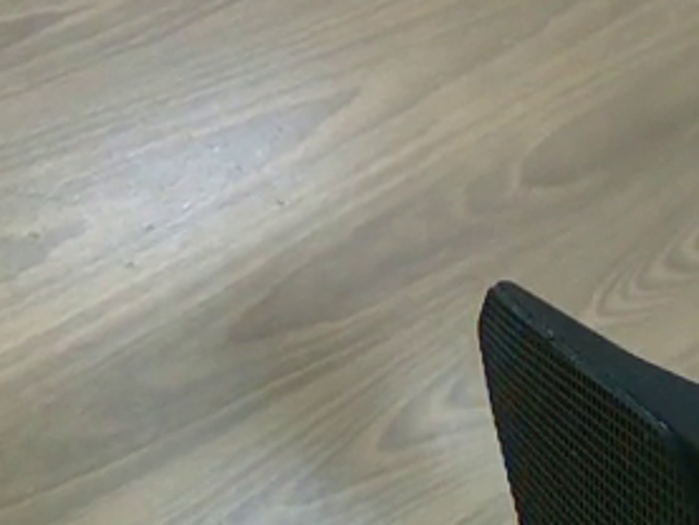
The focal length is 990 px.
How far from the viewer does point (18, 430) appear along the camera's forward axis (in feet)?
1.139

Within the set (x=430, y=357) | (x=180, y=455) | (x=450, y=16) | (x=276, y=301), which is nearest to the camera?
(x=180, y=455)

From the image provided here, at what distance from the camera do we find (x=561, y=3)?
48.3cm

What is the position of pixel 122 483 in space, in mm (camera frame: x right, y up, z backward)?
(-83, -80, -361)

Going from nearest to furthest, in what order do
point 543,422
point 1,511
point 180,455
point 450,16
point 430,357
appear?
1. point 543,422
2. point 1,511
3. point 180,455
4. point 430,357
5. point 450,16

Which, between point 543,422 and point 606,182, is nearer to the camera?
point 543,422

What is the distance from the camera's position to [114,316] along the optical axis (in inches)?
14.46

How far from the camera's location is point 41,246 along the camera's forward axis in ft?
1.176

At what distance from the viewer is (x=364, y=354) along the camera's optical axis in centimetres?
41.1

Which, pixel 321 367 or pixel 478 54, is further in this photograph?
pixel 478 54

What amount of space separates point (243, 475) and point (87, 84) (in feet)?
0.533

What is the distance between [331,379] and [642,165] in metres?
0.195

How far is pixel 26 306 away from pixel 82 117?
0.076 metres

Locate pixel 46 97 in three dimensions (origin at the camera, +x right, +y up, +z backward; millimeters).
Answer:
(-116, 63, -366)

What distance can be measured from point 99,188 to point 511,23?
214 mm

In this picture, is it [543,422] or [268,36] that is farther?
[268,36]

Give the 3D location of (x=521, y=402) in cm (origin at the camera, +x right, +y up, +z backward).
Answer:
(2.2, -1.8, -13.4)

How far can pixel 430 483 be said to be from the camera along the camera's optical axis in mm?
417

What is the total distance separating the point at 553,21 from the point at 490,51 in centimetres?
4.2

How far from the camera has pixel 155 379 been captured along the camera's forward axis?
1.219ft

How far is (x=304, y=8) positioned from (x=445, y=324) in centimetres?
14.8

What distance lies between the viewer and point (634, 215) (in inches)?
19.06

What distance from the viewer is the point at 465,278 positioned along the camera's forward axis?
43.7 cm
